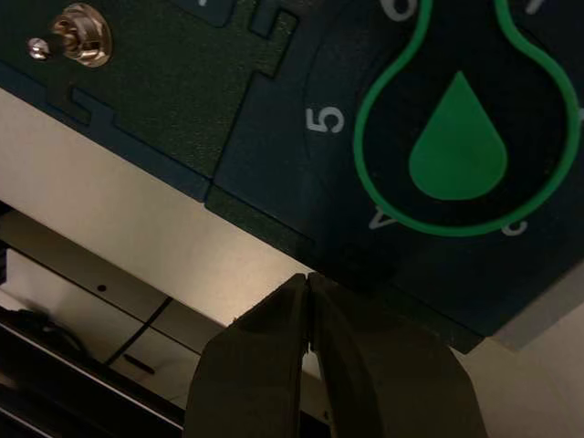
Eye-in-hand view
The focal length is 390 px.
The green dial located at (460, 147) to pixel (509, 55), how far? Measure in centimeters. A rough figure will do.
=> Approx. 2 cm.
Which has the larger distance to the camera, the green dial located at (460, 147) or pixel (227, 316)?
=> Pixel (227, 316).
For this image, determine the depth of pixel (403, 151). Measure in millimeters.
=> Approx. 84 mm.
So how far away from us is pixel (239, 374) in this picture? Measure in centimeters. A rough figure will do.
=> Approx. 7 cm.
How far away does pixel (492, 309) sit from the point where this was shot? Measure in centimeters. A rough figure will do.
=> Approx. 11 cm.
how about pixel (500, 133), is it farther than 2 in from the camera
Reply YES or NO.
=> YES.
